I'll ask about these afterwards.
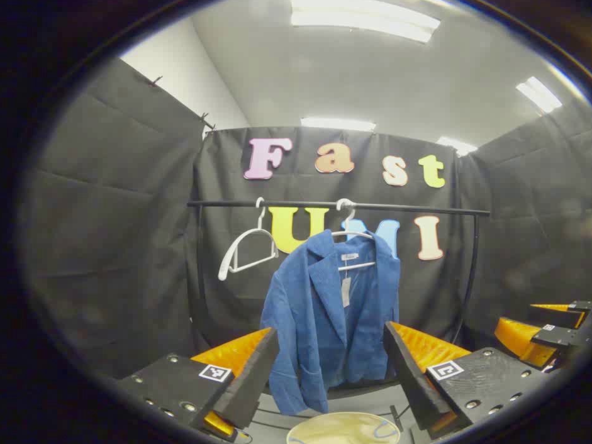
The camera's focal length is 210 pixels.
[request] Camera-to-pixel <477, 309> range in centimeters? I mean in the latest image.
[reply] Approximately 65.5 cm.
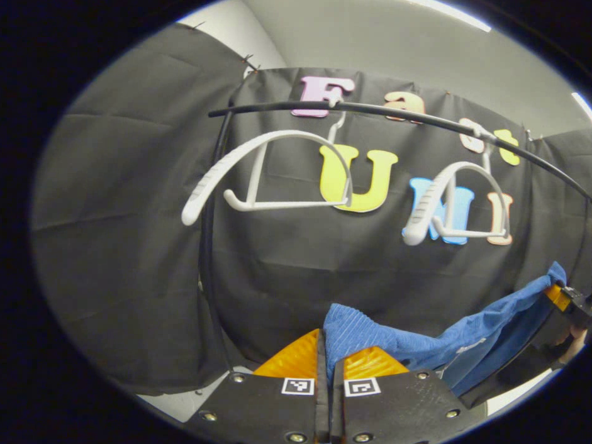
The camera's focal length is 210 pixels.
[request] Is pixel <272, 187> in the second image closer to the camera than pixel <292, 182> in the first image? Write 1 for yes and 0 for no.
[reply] 1
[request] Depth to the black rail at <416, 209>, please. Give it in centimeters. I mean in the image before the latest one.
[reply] Approximately 50.5 cm.
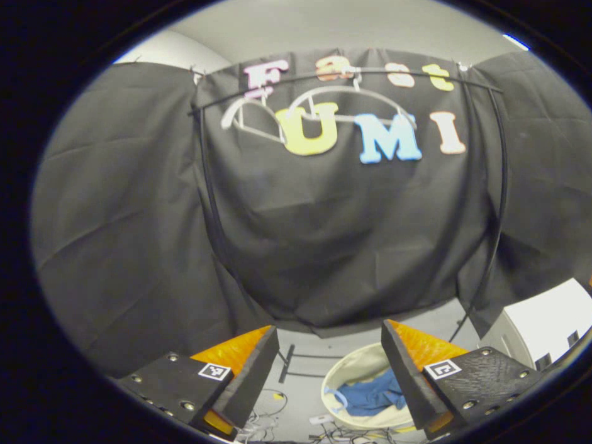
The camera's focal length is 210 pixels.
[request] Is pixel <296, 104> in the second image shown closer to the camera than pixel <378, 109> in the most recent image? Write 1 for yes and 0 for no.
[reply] 1
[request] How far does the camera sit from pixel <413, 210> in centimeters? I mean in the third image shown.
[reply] Approximately 90.8 cm.
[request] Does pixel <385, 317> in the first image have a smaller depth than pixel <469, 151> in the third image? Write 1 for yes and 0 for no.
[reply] 1
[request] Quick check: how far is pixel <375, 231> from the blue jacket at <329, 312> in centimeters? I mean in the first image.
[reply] Approximately 78.3 cm.
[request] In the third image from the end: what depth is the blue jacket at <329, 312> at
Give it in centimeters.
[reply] Approximately 42.4 cm.
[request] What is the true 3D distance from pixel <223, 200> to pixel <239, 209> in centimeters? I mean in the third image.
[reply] Approximately 11.4 cm.
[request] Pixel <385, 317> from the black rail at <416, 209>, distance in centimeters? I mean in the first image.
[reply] Approximately 39.4 cm.
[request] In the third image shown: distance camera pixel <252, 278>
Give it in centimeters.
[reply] Approximately 110.6 cm.
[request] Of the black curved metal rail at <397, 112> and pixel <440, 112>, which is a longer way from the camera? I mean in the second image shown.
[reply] Pixel <440, 112>.
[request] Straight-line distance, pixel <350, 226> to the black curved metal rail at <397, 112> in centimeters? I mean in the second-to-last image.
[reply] Approximately 57.1 cm.
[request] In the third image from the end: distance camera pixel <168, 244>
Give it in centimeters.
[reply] Approximately 90.8 cm.
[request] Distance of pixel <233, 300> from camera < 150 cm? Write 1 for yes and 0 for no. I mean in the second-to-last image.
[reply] 1
